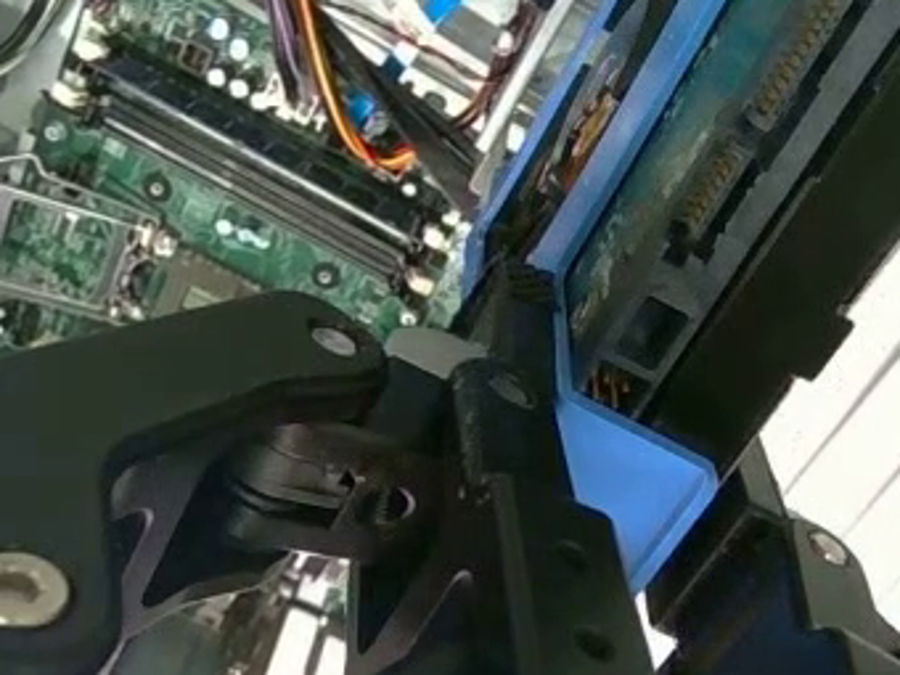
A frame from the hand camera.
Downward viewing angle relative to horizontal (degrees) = 65
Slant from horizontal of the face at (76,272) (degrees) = 3
